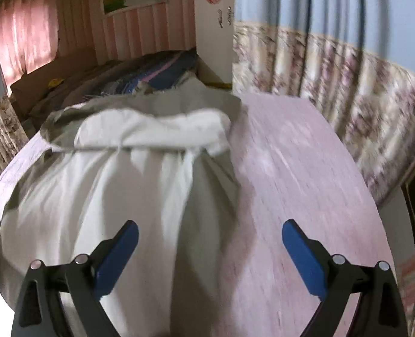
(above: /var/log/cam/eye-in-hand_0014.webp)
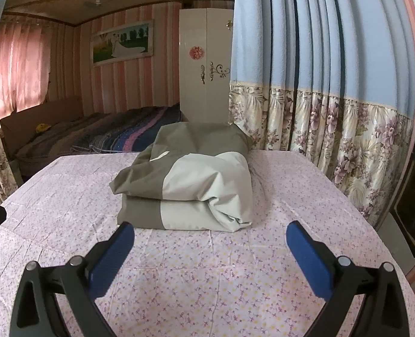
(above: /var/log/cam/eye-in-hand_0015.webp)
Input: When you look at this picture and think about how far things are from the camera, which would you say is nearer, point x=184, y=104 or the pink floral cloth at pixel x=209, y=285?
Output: The pink floral cloth at pixel x=209, y=285
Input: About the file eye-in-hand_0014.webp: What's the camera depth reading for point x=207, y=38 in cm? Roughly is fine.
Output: 211cm
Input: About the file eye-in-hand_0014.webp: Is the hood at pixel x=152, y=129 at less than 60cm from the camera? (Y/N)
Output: Y
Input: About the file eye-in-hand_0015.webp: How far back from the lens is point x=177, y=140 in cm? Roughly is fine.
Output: 46cm
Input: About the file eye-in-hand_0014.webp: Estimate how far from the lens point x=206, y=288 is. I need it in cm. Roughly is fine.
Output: 17cm
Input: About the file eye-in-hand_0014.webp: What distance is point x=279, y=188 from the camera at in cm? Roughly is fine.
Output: 27cm
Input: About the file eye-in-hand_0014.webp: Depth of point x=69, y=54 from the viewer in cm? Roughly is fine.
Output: 209cm
